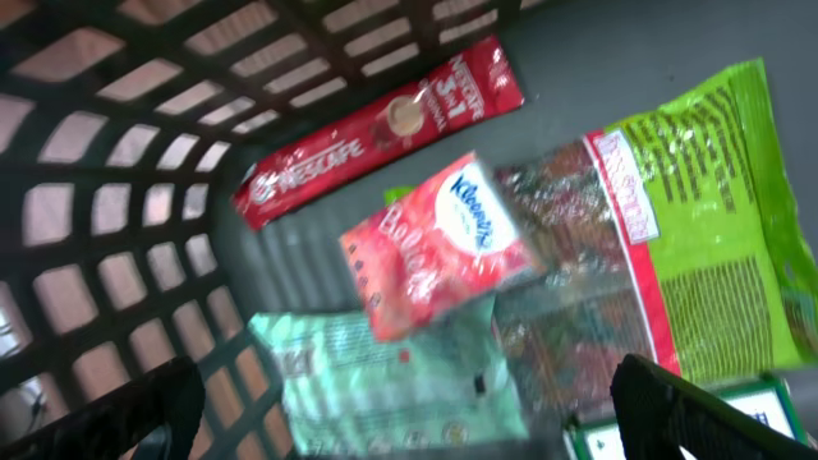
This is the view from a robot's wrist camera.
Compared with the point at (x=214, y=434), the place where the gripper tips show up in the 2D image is higher.
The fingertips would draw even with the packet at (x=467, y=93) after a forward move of 5 in.
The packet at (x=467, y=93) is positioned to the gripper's right.
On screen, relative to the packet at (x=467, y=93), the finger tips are lower.
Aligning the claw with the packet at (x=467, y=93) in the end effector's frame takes 1 in right and 2 in up.
